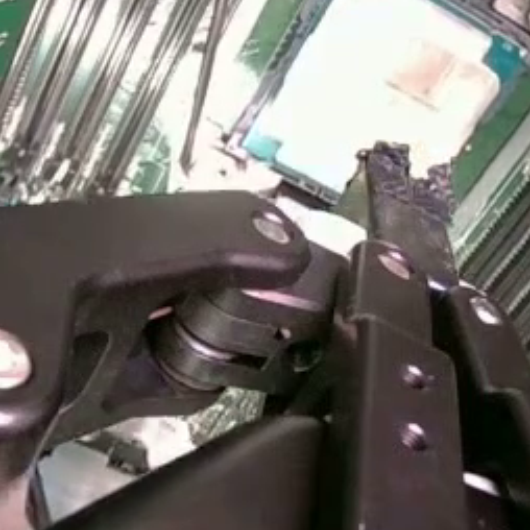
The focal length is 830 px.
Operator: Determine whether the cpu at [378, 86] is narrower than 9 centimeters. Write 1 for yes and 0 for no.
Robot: 1
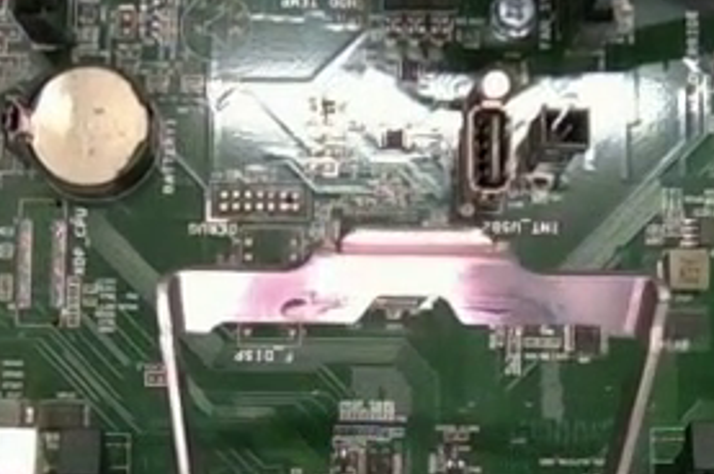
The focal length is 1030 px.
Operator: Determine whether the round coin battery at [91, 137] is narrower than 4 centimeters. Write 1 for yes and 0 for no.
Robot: 1
